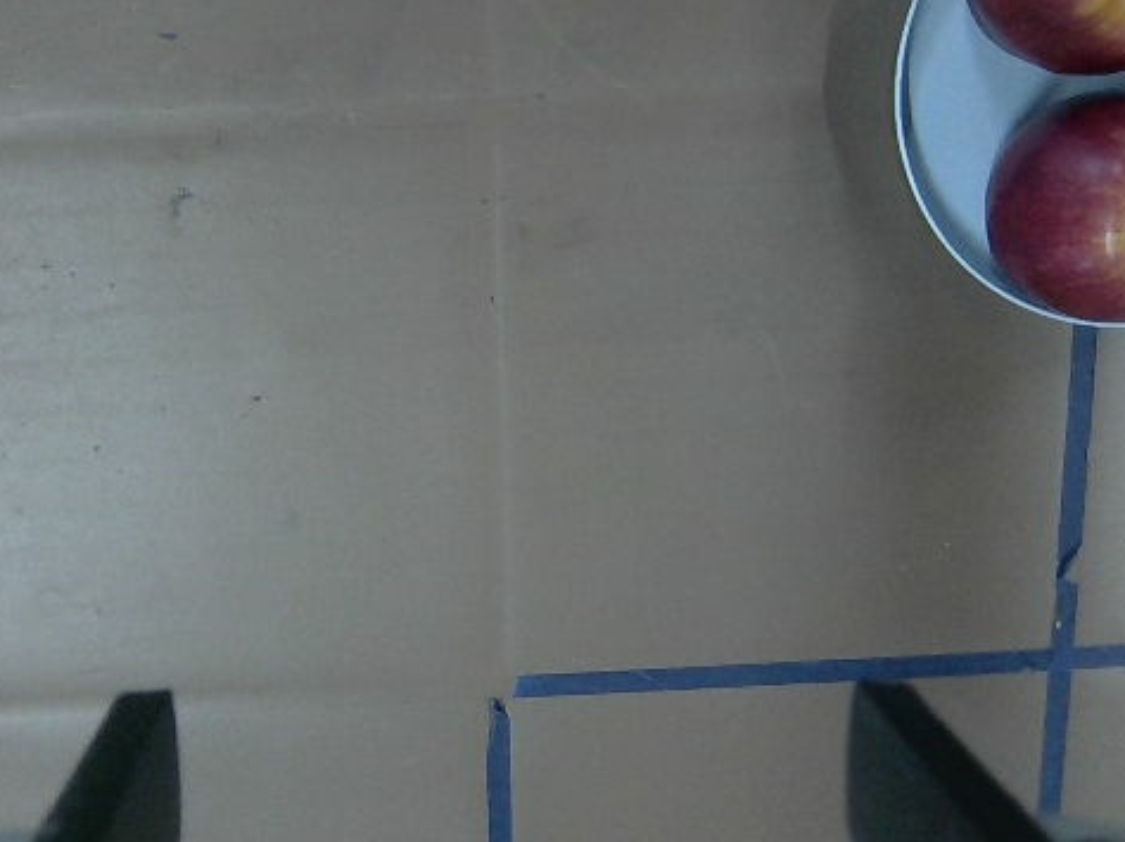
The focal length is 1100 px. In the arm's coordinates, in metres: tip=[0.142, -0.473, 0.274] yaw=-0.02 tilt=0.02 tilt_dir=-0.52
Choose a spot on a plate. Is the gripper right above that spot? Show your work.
Plate: at (967, 91)
Where the gripper would land: (447, 387)
Offset right in the picture ≈ 0.194 m
Offset up in the picture ≈ 0.109 m
Picture right, in the arm's axes = (cos(yaw), sin(yaw)) = (cos(-0.02), sin(-0.02)) = (1.000, -0.020)
Picture up, in the arm's axes = (-sin(yaw), cos(yaw)) = (0.020, 1.000)
Move = offset right × picture right + offset up × picture up = 0.194 × (1.000, -0.020) + 0.109 × (0.020, 1.000) = (0.196, 0.105) m
New position = tip + move = (0.142, -0.473) + (0.196, 0.105) = (0.338, -0.368) m
Distance to move = √(0.196² + 0.105²) = 0.222 m
Lined up (within 0.02 m)? 0.222 ≥ 0.02, so no
